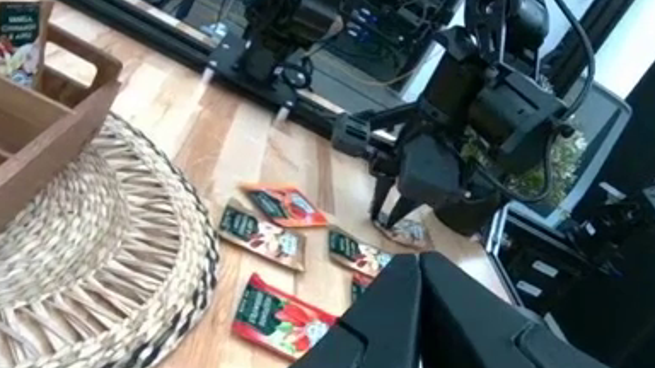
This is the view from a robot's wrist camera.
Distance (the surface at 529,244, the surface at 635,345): 66 inches
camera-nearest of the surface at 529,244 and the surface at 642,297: the surface at 529,244
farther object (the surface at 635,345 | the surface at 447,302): the surface at 635,345
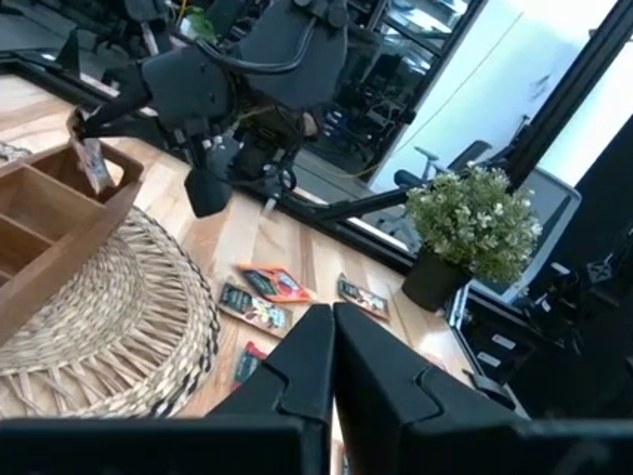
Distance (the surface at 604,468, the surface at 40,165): 17 inches
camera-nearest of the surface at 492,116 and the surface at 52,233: the surface at 52,233
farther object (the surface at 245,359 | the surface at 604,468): the surface at 245,359
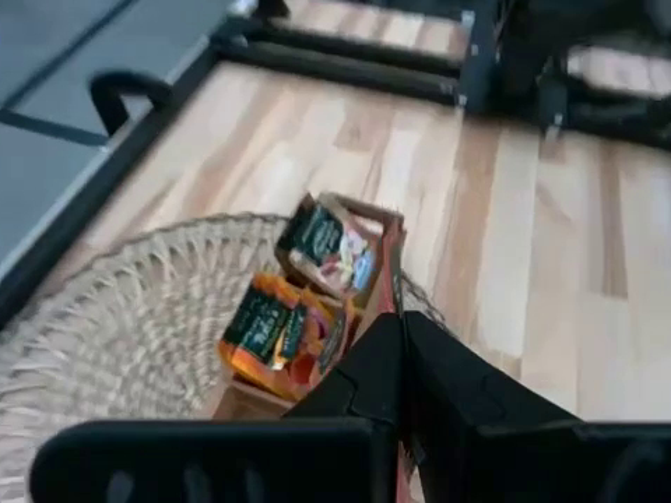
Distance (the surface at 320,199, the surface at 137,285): 7 inches
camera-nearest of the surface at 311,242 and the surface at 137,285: the surface at 311,242
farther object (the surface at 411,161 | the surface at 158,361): the surface at 411,161
